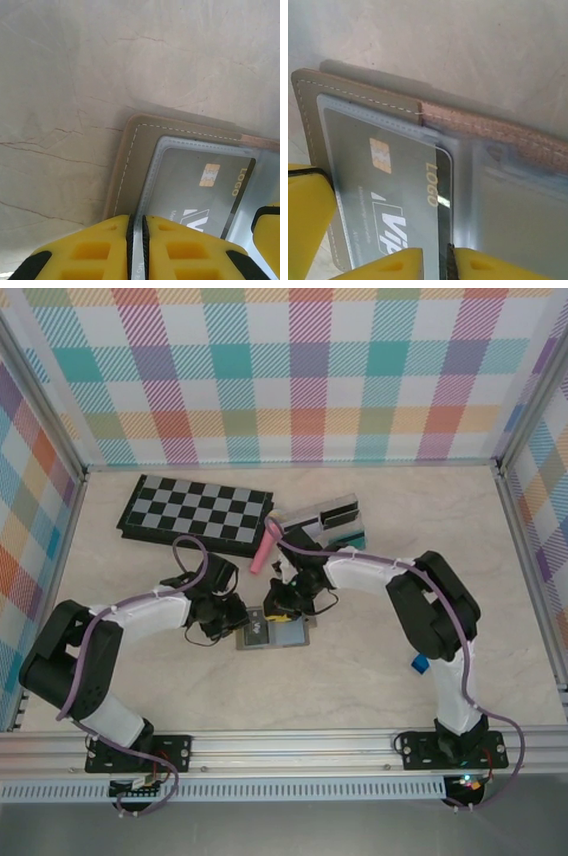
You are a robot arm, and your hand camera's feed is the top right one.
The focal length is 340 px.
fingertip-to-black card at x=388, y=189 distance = 0.030m
